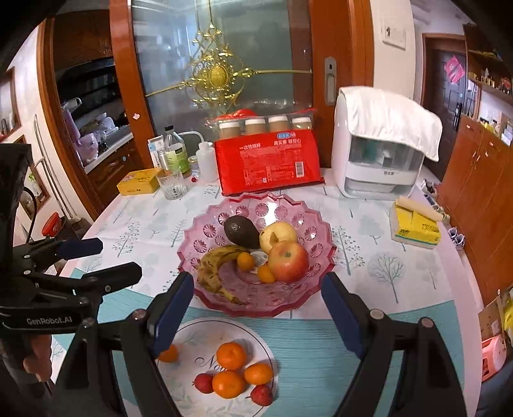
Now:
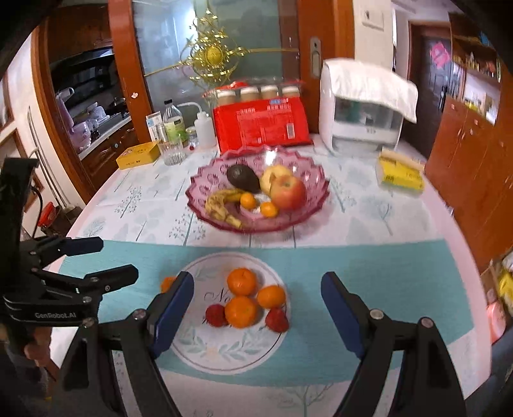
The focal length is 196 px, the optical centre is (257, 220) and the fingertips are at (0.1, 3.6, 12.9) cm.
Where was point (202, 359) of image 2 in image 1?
[190, 414]
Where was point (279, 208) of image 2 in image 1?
[276, 278]
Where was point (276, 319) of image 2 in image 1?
[261, 396]
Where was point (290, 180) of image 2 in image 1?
[292, 248]
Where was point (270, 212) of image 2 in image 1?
[267, 279]
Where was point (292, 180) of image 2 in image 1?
[294, 249]
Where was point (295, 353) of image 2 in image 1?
out of view
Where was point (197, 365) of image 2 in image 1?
out of view
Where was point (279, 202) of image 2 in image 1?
[277, 273]
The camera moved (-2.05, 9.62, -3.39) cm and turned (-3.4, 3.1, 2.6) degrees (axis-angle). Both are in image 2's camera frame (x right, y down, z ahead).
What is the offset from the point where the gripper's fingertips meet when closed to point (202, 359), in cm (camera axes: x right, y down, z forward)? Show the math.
Match in image 1: (190, 414)
Lens distortion: too large to triangulate
Estimated depth: about 21.8 cm
Right of the camera: about -7.7 cm
Down from the camera: about 19.6 cm
From the fingertips = (right, down, depth) - fingertips = (-7.7, 19.6, 21.8) - (0.1, 3.6, 12.9) = (-7.8, 16.0, 8.9) cm
Would closing now pinch that exact spot? no
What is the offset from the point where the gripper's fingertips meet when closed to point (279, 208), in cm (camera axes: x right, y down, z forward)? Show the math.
Match in image 1: (276, 278)
Lens distortion: small
Without the rotation = (276, 278) rotated by (3.4, -3.1, -2.6) degrees = (267, 265)
Shift in y = 265 - 208 = 57 px
Pixels from centre = 265 - 220 = 45 px
Depth = (focal length * move down - pixels from centre * move ahead) / shift = (196 * 9.62 - 45 * (-3.39)) / 57 = (1885.52 - (-152.55)) / 57 = 2038.07 / 57 = 35.8 cm
Right of the camera = (x - centre x) * depth / focal length = (279 - 257) * 35.8 / 196 = 4.0 cm
Down from the camera = (y - centre y) * depth / focal length = (208 - 220) * 35.8 / 196 = -2.2 cm
From the fingertips = (right, down, depth) - fingertips = (4.0, -2.2, 35.8) - (0.1, 3.6, 12.9) = (3.9, -5.8, 22.9) cm
Would closing now pinch that exact spot? no
